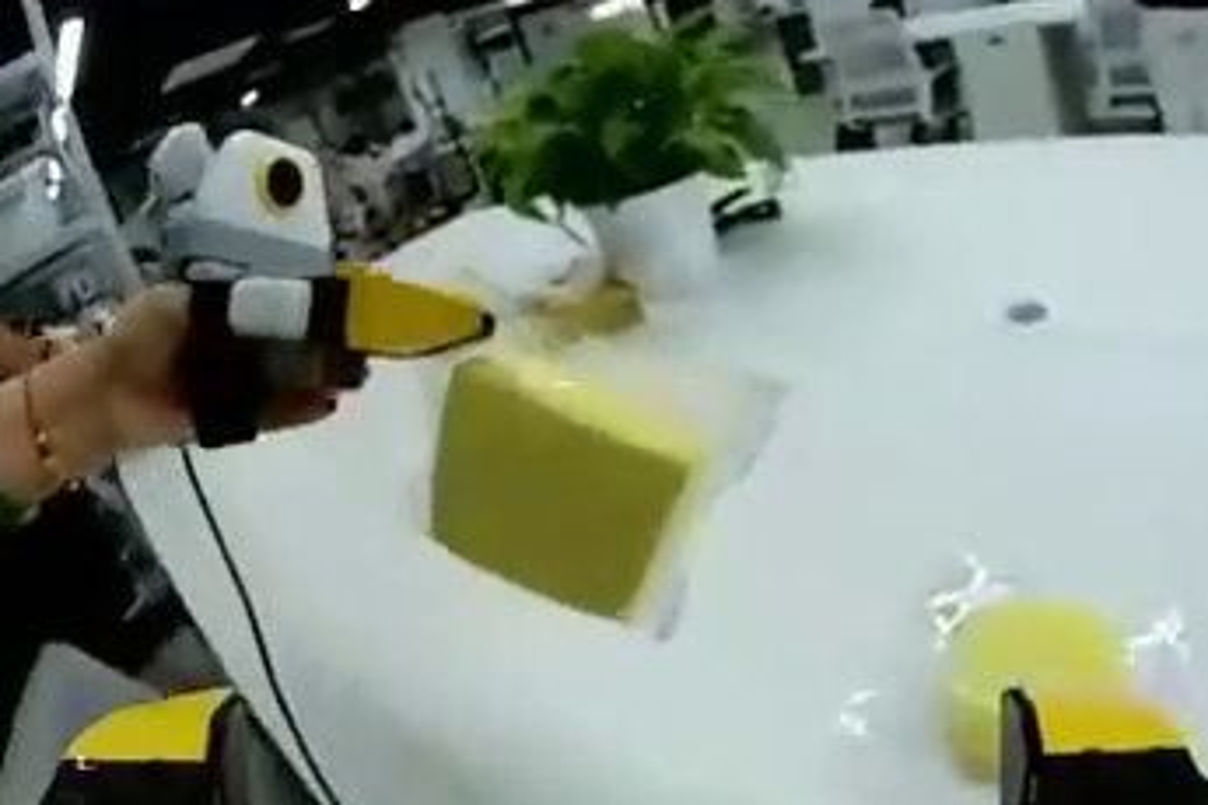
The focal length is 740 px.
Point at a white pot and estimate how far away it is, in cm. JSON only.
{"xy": [660, 236], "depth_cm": 82.3}
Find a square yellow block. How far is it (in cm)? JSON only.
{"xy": [558, 488], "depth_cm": 22.8}
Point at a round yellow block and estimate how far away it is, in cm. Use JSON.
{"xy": [1024, 645], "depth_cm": 25.9}
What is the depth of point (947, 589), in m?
0.35
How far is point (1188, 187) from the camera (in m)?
0.65
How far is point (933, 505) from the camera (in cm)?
40.7
